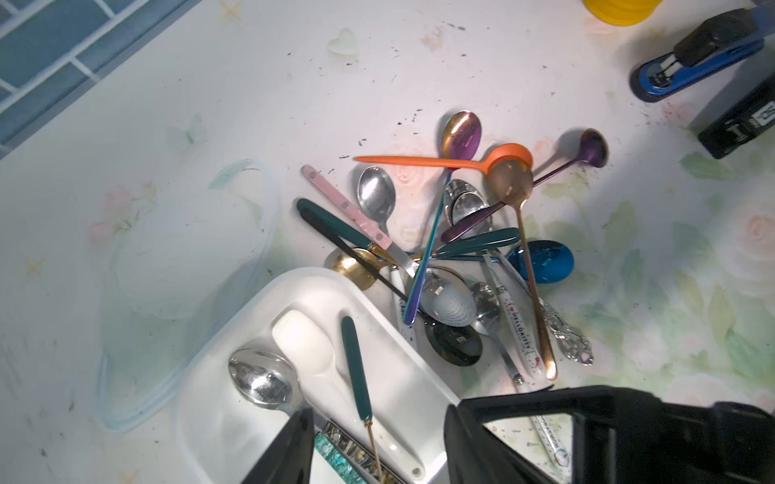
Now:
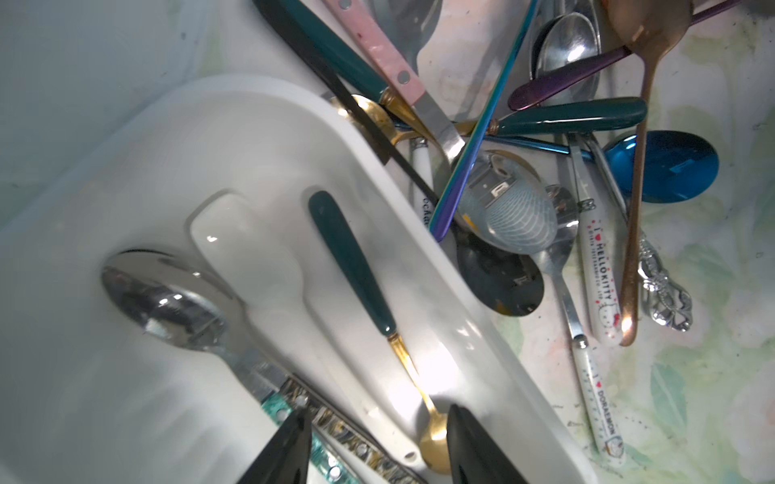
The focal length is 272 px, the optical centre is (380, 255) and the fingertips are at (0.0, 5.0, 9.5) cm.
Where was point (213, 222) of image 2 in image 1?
[284, 325]
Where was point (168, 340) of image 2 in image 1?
[261, 400]
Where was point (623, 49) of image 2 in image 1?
[501, 203]
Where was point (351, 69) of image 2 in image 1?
[351, 236]
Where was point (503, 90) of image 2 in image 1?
[438, 231]
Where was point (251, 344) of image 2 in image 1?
[303, 399]
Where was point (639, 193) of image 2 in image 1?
[533, 278]
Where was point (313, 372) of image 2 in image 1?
[343, 416]
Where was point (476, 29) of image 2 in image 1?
[418, 201]
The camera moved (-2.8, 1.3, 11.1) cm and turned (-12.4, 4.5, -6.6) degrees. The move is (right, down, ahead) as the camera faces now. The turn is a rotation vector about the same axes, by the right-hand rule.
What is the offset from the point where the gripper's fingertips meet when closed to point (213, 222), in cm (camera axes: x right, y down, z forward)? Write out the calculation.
In image 1: (284, 325)
Lens distortion: small
Corrected for the turn = (284, 325) rotated by (12.4, -4.5, 6.6) degrees = (258, 253)
Parallax in x = 258 - 213 = 45 px
Pixels from centre = 258 - 380 = -122 px
Depth = (focal length * move right - pixels from centre * move ahead) / parallax = (272 * (-2.8) - (-122) * 11.1) / 45 = (-761.6 - (-1354.2)) / 45 = 592.6 / 45 = 13.2 cm
Right of the camera = (x - centre x) * depth / focal length = (213 - 380) * 13.2 / 272 = -8.1 cm
Down from the camera = (y - centre y) * depth / focal length = (222 - 255) * 13.2 / 272 = -1.6 cm
From the fingertips = (right, down, depth) - fingertips = (-8.1, -1.6, 13.2) - (0.0, 5.0, 9.5) = (-8.1, -6.6, 3.7) cm
Between the fingers? no
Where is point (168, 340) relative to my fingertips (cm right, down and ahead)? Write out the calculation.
In image 1: (261, 400)
Lens distortion: small
Corrected for the turn = (261, 400) rotated by (12.4, -4.5, 6.6) degrees = (233, 321)
Parallax in x = 233 - 168 = 65 px
Pixels from centre = 233 - 380 = -147 px
Depth = (focal length * move right - pixels from centre * move ahead) / parallax = (272 * (-2.8) - (-147) * 11.1) / 65 = (-761.6 - (-1631.7)) / 65 = 870.1 / 65 = 13.4 cm
Right of the camera ≈ -10.5 cm
Down from the camera ≈ 3.9 cm
From the fingertips = (right, down, depth) - fingertips = (-10.5, 3.9, 13.4) - (0.0, 5.0, 9.5) = (-10.5, -1.1, 3.9) cm
Between the fingers? no
